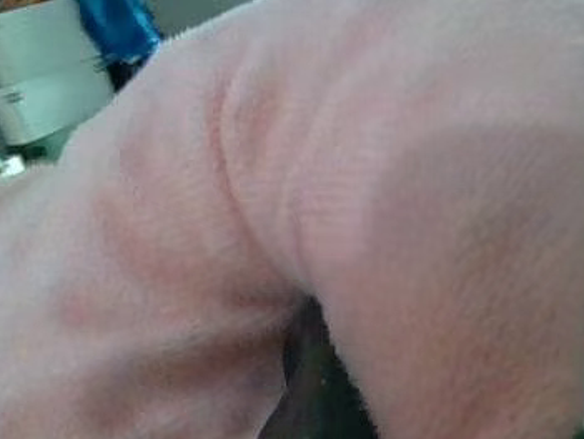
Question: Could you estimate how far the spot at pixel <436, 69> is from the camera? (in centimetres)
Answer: 7.4 centimetres

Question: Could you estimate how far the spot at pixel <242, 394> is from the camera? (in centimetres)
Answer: 9.7 centimetres

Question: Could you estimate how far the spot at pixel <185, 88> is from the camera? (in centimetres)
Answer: 10.4 centimetres

